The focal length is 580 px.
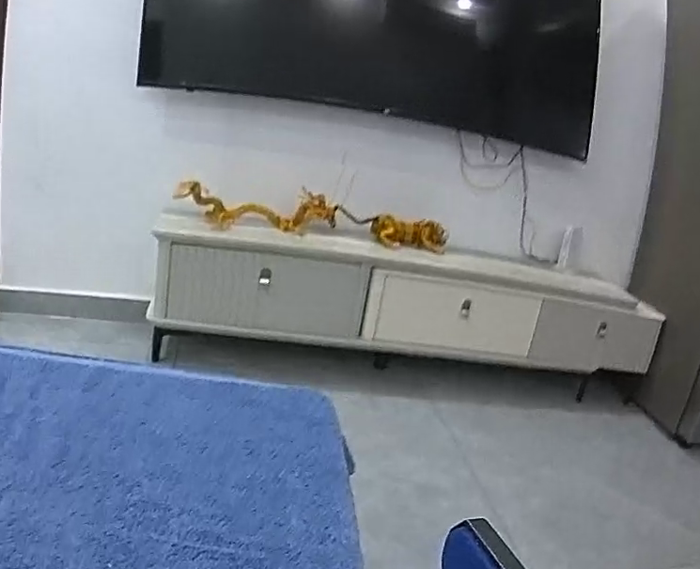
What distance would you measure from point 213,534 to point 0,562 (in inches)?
6.11

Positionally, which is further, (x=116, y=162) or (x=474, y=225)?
(x=474, y=225)

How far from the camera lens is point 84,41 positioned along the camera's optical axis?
163.0cm

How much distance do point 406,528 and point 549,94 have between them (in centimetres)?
150.2

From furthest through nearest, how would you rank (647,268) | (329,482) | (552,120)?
(647,268)
(552,120)
(329,482)

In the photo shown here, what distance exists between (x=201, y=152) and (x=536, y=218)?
120.4 centimetres

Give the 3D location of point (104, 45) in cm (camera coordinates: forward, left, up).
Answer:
(164.5, 73.5, 79.5)

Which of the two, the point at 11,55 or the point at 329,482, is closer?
the point at 329,482

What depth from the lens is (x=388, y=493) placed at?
4.144 ft

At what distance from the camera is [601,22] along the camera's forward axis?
6.319 ft

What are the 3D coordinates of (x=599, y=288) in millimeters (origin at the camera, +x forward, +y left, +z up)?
(2016, -934, 11)

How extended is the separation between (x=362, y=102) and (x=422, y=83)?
213 millimetres

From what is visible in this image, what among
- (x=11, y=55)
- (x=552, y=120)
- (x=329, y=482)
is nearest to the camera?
(x=329, y=482)

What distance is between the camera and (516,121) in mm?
1904

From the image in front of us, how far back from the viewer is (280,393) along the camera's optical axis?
0.625 metres

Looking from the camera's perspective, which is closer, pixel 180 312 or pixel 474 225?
pixel 180 312

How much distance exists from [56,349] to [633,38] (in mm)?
2403

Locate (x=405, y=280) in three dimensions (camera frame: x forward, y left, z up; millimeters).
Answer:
(1749, -168, 13)

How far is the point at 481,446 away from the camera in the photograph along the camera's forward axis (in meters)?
1.571

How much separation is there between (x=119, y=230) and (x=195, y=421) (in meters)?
1.463

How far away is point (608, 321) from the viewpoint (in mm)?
1927

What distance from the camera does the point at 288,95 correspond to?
174.6cm

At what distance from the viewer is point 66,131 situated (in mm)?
1698
